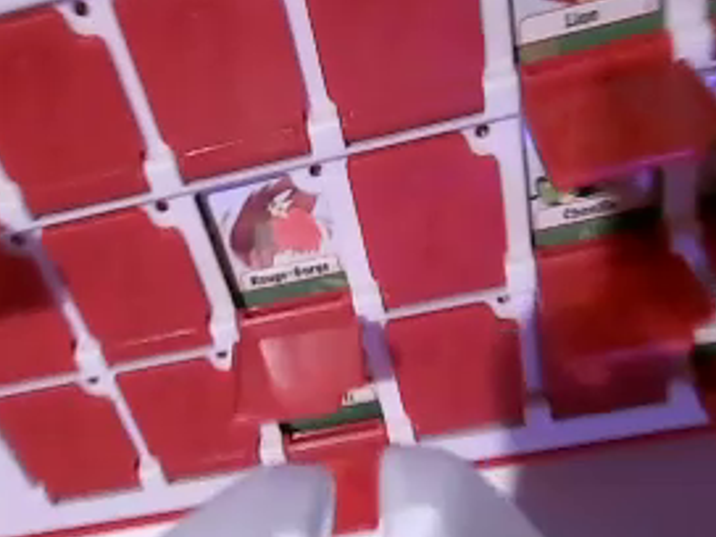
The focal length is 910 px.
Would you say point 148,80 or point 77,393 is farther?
point 77,393

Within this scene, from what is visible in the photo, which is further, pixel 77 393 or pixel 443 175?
pixel 77 393

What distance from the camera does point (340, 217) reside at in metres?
0.182

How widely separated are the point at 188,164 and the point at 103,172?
1.6 cm

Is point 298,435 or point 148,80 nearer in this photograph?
point 148,80

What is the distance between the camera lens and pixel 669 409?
21.1 cm

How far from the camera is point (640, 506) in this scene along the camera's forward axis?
0.723ft

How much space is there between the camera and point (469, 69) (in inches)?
6.48

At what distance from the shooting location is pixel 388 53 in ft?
0.531

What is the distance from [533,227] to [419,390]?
44 millimetres

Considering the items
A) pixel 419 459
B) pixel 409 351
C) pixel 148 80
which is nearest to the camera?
pixel 419 459

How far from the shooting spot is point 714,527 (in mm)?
218

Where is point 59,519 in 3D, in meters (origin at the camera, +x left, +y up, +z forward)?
(0.077, -0.065, 0.225)

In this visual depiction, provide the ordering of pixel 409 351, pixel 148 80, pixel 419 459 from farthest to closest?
pixel 409 351 > pixel 148 80 > pixel 419 459

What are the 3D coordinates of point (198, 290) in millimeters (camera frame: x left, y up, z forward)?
(33, -5, 187)

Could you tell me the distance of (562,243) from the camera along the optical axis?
0.190 m

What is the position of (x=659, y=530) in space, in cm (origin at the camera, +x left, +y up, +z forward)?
(-7.2, -6.3, 21.9)

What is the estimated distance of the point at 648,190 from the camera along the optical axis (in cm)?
18.5

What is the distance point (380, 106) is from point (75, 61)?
53mm

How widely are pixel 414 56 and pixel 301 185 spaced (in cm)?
3.2

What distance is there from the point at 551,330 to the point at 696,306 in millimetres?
25

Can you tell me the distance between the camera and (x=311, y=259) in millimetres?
190

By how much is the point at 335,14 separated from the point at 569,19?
4.0 centimetres
